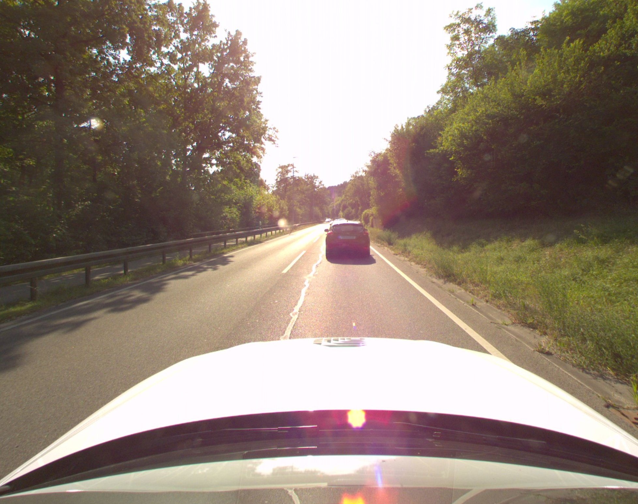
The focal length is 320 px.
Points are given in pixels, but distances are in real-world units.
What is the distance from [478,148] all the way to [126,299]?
39.7 feet

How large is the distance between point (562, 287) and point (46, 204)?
14.4 metres

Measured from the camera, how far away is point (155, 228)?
16571mm

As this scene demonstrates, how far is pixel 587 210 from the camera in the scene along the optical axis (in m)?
9.24

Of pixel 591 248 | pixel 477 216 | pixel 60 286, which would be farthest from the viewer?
pixel 477 216

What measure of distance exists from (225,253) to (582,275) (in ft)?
42.4

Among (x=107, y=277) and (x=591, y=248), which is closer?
(x=591, y=248)

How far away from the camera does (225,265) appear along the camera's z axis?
11.2 meters

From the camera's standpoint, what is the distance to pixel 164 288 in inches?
299

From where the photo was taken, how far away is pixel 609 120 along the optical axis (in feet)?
26.4

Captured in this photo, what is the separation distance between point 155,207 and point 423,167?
14944 mm

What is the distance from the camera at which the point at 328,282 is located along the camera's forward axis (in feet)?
25.3

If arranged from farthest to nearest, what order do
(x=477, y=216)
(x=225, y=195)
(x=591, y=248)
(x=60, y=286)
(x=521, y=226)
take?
(x=225, y=195), (x=477, y=216), (x=521, y=226), (x=60, y=286), (x=591, y=248)

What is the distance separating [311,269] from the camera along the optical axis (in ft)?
31.9

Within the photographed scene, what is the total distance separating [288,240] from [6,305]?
1764 cm

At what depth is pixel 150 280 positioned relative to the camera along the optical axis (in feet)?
28.5

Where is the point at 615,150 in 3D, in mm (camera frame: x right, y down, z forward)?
(8459, -2846, 8356)

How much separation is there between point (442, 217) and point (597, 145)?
35.9 feet

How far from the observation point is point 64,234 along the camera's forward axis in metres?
11.2

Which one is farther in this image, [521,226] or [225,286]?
[521,226]

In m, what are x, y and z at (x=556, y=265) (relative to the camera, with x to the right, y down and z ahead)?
(4.99, 0.28, 6.46)

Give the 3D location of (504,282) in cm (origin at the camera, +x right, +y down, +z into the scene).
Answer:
(387, 62, 650)

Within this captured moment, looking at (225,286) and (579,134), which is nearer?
(225,286)
